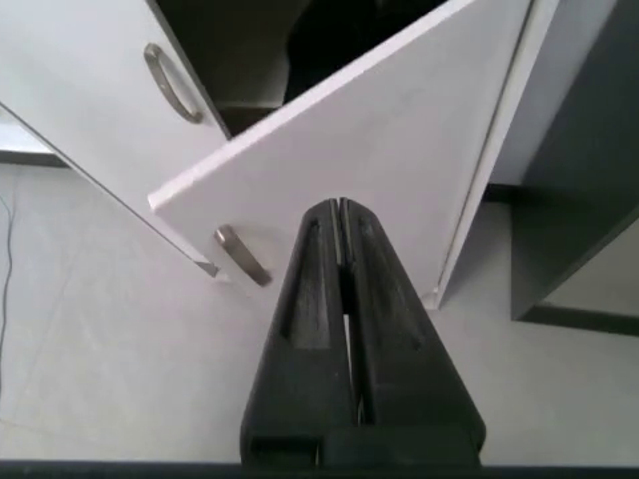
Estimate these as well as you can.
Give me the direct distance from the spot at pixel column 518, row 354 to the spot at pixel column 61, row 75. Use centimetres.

98.7 centimetres

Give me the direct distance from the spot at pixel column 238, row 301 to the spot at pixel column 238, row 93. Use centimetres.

67.9 centimetres

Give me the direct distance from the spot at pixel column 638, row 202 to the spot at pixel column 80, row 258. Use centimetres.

130.7 centimetres

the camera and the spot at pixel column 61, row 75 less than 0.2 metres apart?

no

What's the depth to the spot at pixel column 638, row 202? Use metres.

0.478 metres

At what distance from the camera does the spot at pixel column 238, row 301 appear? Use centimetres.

113.1 centimetres

